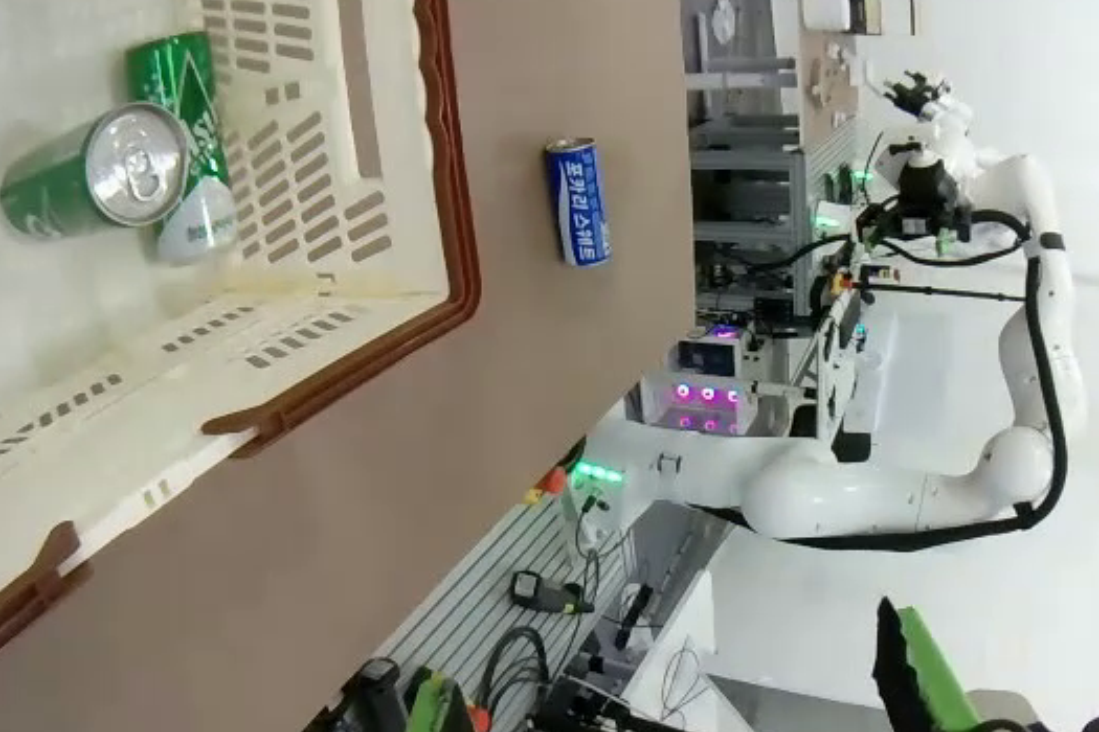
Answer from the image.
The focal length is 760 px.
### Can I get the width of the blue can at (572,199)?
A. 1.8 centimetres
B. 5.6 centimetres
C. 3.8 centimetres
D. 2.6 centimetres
B

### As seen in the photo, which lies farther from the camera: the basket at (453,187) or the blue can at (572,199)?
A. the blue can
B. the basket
A

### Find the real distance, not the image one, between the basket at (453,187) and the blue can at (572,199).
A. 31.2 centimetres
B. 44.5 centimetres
B

